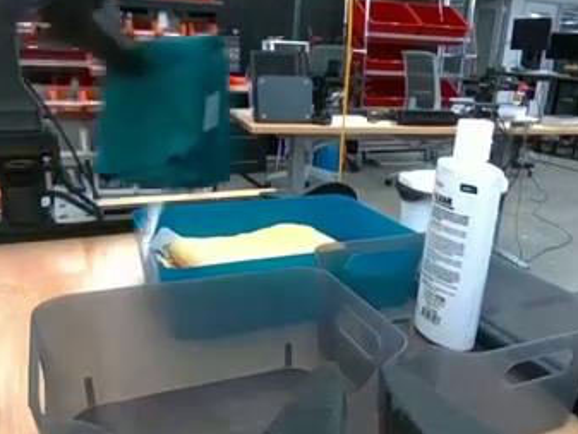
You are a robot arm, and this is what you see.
is the dark green cloth over 2 inches wide
Yes

Work out which of the white cap seen at column 474, row 127 and the dark green cloth is closer to the camera.
The white cap

